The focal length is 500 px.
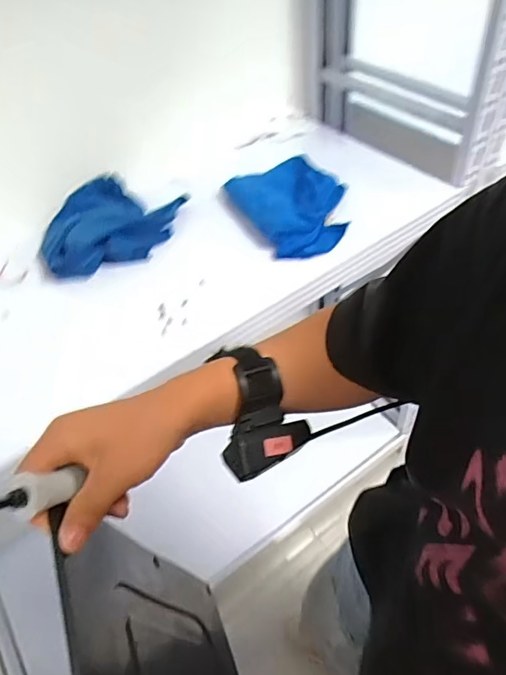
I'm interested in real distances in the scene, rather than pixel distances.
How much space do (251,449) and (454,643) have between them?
0.187 meters

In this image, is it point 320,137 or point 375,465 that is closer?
point 320,137

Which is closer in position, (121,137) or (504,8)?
(504,8)

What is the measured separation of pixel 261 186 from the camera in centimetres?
83.4

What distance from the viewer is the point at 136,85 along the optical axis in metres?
1.023

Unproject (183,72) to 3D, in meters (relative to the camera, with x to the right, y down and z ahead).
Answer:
(-0.139, -0.529, 0.996)

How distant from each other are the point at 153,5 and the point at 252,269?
0.451 m

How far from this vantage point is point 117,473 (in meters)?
0.329

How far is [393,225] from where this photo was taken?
78.8 centimetres

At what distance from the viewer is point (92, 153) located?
1192 millimetres

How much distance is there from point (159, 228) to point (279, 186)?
0.687 feet

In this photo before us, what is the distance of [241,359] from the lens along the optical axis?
0.381 metres

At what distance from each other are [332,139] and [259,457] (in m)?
0.797

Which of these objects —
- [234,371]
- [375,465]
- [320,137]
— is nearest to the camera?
[234,371]

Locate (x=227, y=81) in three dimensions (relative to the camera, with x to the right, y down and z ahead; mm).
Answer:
(-53, -531, 1035)

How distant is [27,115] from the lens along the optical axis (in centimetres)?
103.1

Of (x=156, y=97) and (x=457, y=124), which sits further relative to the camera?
(x=156, y=97)

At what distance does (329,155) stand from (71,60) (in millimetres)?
518

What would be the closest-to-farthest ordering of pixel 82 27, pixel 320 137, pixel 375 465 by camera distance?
pixel 82 27, pixel 320 137, pixel 375 465

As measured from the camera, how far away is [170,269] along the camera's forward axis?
0.807m

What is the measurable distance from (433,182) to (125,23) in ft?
1.919

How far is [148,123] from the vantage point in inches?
44.85

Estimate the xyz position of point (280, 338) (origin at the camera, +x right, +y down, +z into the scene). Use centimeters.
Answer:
(2.2, 0.1, 40.6)
